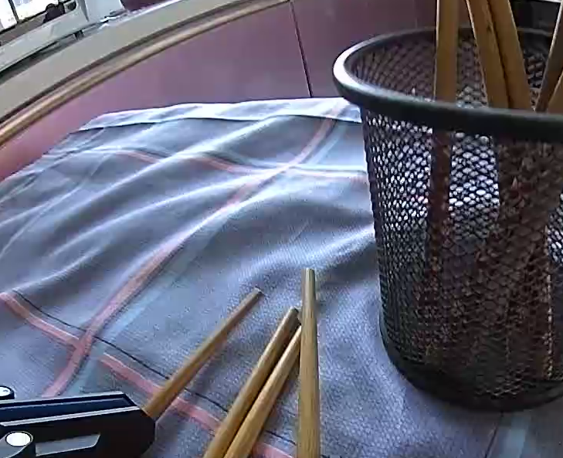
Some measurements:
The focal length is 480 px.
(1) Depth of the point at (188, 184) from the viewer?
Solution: 289 millimeters or so.
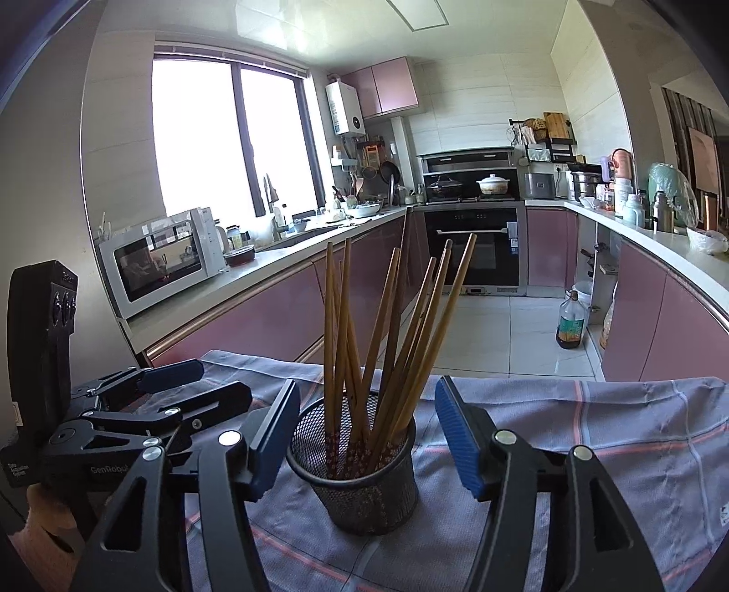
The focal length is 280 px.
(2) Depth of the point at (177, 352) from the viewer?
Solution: 579 millimeters or so.
